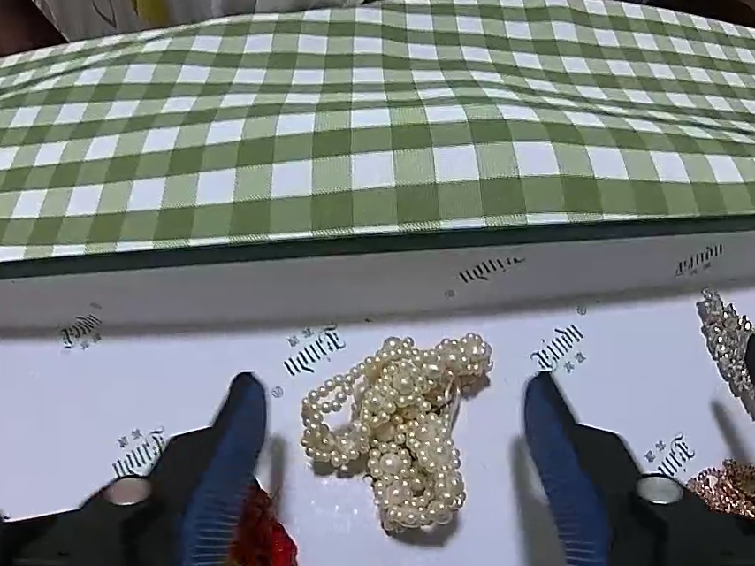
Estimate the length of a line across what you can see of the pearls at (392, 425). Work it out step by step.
Physical size ≈ 3.9 cm
Edge pixels: (300, 407), (453, 438)
Size in the image = √((453 − 300)² + (438 − 407)²) = 156 px
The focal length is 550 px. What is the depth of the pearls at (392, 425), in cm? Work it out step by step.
Distance = focal length × physical size / size in the image = 550 × 3.9 / 156 = 13.8 cm
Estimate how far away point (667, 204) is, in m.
0.184
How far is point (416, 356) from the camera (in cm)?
13.6
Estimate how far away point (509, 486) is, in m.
0.131
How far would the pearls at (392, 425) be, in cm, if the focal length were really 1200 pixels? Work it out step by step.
Distance = focal length × physical size / size in the image = 1200 × 3.9 / 156 = 30.0 cm
